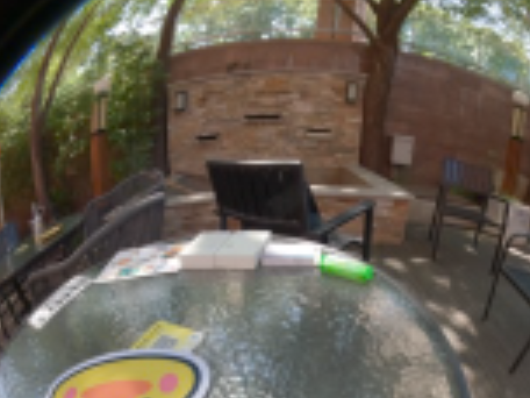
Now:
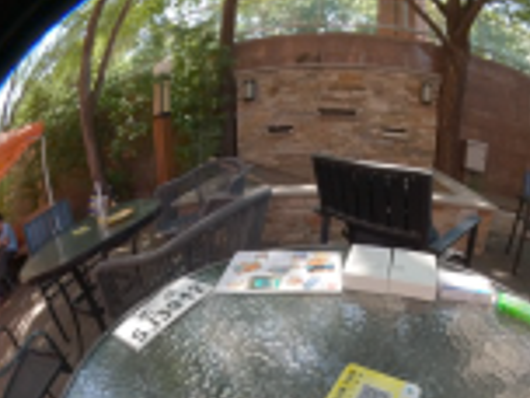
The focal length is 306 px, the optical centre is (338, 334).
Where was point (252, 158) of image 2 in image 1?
[182, 169]
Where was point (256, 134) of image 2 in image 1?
[186, 144]
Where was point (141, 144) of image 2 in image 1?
[80, 162]
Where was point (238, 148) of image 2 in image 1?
[169, 159]
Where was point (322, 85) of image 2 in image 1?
[249, 92]
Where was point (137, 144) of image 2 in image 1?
[77, 162]
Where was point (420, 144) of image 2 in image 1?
[343, 142]
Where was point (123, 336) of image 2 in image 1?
[32, 322]
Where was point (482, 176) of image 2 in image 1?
[409, 169]
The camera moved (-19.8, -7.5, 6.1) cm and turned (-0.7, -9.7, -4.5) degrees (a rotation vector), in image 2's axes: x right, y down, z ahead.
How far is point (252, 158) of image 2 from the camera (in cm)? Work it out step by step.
Match in image 1: (182, 169)
Lens distortion: too large to triangulate
Depth by eye ≈ 343.4 cm
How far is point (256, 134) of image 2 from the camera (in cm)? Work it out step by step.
Match in image 1: (186, 144)
Lens distortion: too large to triangulate
Depth by eye ≈ 321.5 cm
